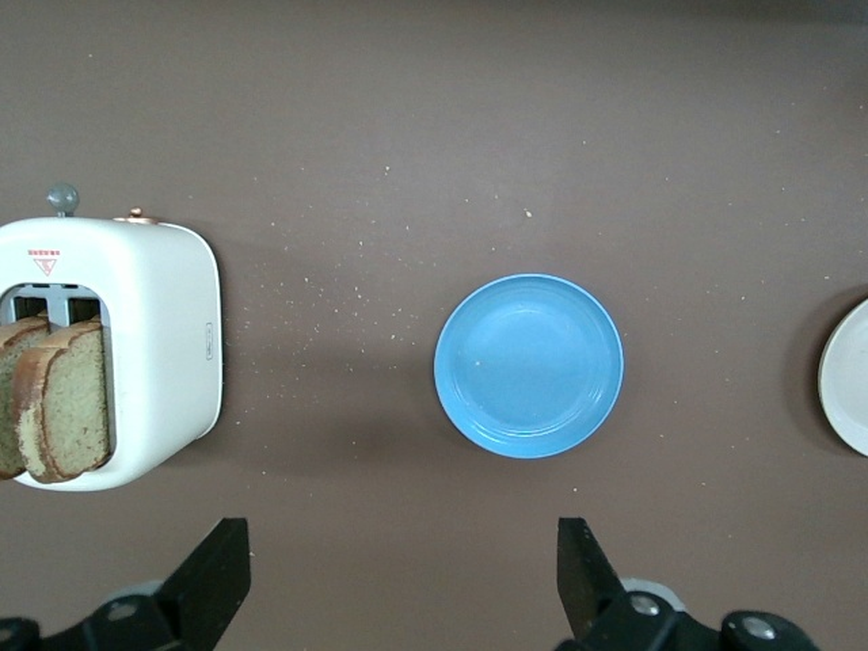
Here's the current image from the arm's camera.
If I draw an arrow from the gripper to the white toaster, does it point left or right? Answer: Left.
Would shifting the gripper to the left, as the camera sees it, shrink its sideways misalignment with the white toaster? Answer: Yes.
